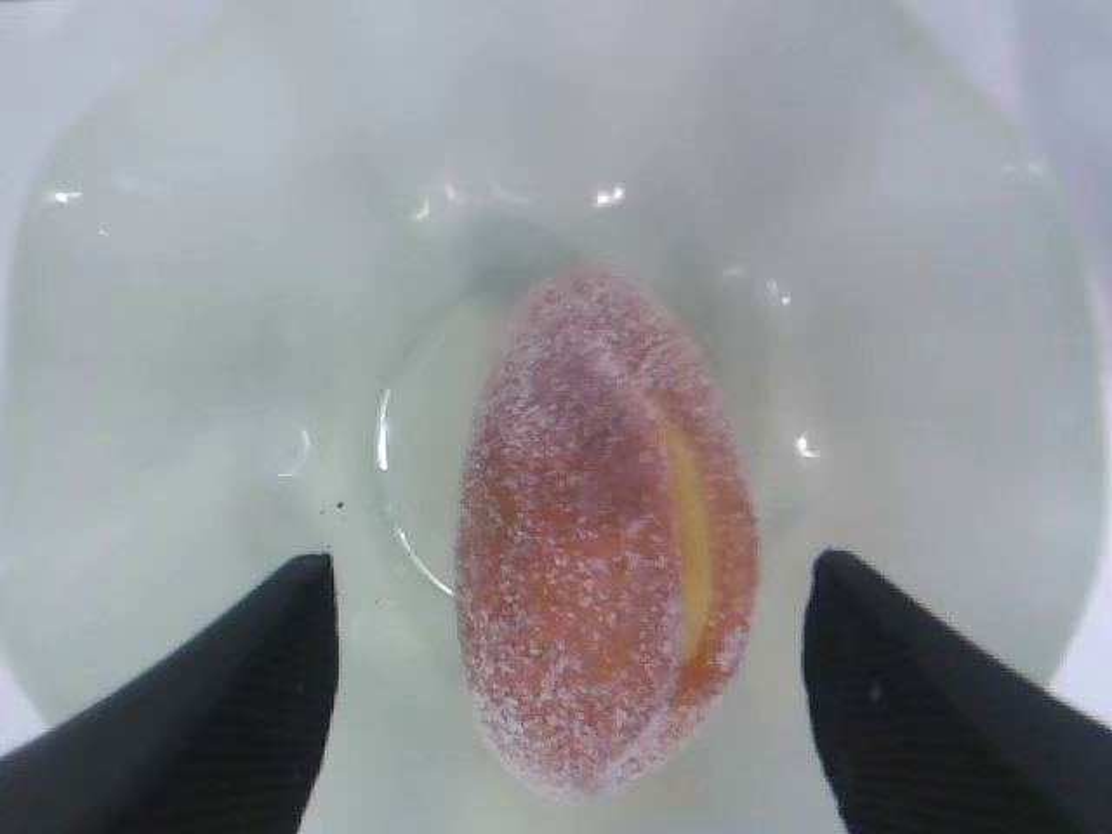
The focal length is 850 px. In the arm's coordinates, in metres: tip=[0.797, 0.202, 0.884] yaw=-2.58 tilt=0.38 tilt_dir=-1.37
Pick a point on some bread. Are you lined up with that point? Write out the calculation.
Bread: at (600, 520)
Spot straight below the gripper: (539, 552)
Gap right in the picture ≈ 0.012 m
Gap up in the picture ≈ 0.006 m
Picture right, in the arm's axes = (cos(yaw), sin(yaw)) = (cos(-2.58), sin(-2.58)) = (-0.846, -0.533)
Picture up, in the arm's axes = (-sin(yaw), cos(yaw)) = (0.533, -0.846)
Move = gap right · picture right + gap up · picture up = 0.012 · (-0.846, -0.533) + 0.006 · (0.533, -0.846) = (-0.007, -0.011) m
Goal = tip + move = (0.797, 0.202) + (-0.007, -0.011) = (0.790, 0.191) m
Distance to move = √((-0.007)² + (-0.011)²) = 0.013 m
Lined up (within 0.02 m)? 0.013 < 0.02, so yes
